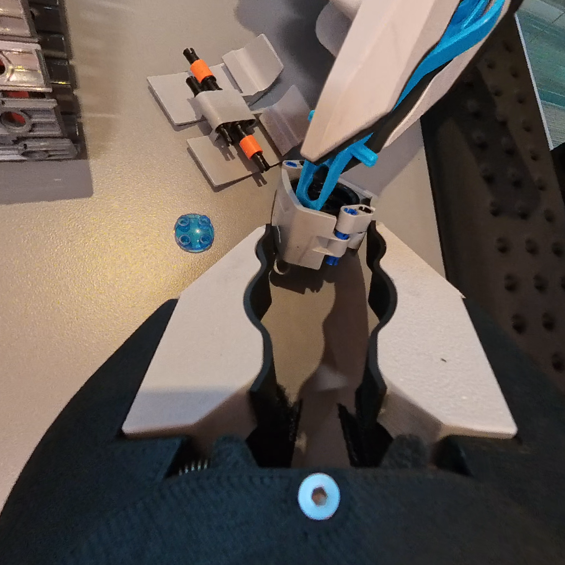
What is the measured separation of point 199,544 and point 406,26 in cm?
11.2

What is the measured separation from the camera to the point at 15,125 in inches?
4.16

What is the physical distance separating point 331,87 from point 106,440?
9.5 centimetres

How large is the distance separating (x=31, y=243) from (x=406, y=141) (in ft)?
0.62

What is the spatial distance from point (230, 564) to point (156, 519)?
0.01 m

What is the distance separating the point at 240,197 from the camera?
0.16 metres

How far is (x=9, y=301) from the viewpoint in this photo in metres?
0.12

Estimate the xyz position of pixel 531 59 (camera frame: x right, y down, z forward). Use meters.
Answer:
(1.369, -1.226, 1.607)

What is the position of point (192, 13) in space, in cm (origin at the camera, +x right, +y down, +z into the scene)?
(-4.3, -13.4, 16.5)

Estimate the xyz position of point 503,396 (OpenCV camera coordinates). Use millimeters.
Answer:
(45, 22, 64)

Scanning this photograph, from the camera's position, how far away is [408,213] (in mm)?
182

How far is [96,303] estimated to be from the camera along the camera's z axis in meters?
0.13

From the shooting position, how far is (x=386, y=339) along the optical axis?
0.08m

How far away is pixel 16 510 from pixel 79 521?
0.01 metres

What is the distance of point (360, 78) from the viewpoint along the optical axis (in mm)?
85

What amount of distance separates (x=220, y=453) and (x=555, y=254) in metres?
0.22

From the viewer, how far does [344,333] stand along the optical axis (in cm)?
15.8

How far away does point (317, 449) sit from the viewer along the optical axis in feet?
0.47
